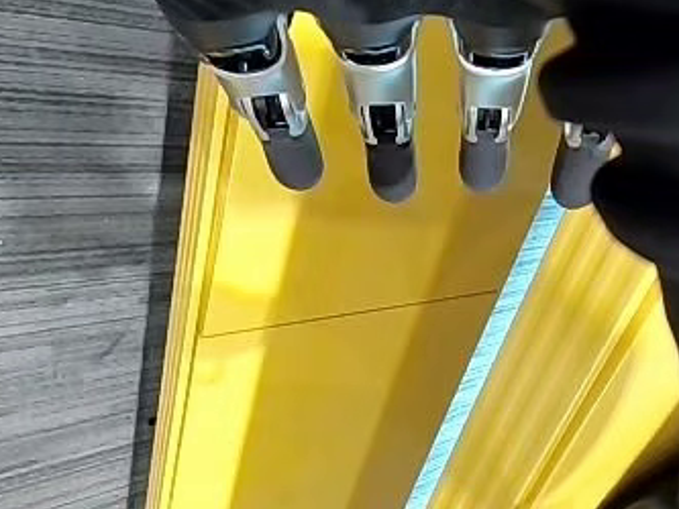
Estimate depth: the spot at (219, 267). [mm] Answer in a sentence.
It's 621 millimetres away.
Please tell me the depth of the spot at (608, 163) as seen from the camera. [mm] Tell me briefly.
Maybe 70 millimetres.
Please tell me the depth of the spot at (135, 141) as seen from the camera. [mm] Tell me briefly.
778 millimetres or so.
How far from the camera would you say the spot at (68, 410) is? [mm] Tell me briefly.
Maybe 898 millimetres.
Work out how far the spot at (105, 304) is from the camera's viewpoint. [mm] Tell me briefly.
854 millimetres, roughly.
